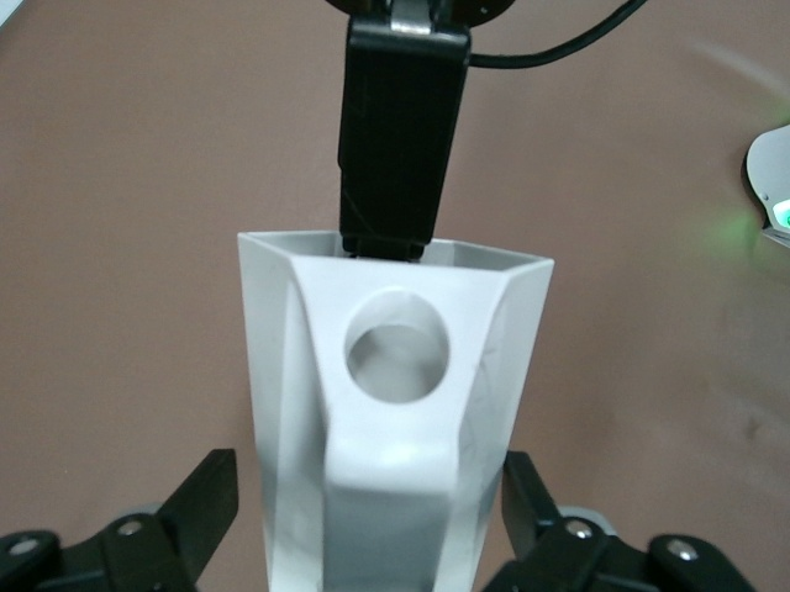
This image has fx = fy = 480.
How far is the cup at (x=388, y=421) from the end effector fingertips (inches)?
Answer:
2.7
